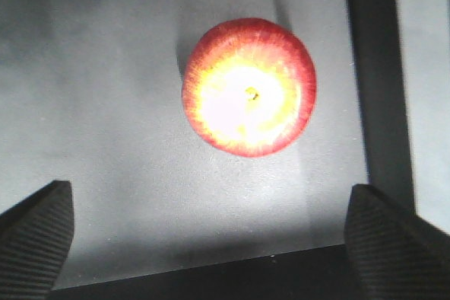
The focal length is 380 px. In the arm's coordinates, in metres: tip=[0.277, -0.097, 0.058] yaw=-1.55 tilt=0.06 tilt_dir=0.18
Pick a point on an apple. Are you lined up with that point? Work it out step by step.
Apple: at (248, 86)
Where the gripper would land: (218, 126)
Offset right in the image ~ 0.014 m
Offset up in the image ~ 0.022 m
Image right, in the arm's axes = (cos(yaw), sin(yaw)) = (cos(-1.55), sin(-1.55)) = (0.021, -1.000)
Image up, in the arm's axes = (-sin(yaw), cos(yaw)) = (1.000, 0.021)
Move = offset right * image right + offset up * image up = 0.014 * (0.021, -1.000) + 0.022 * (1.000, 0.021) = (0.022, -0.014) m
Target = tip + move = (0.277, -0.097) + (0.022, -0.014) = (0.299, -0.111) m
Length of the move = sqrt(0.022**2 + (-0.014)**2) = 0.026 m
Lined up (within 0.02 m)? 0.026 >= 0.02, so no
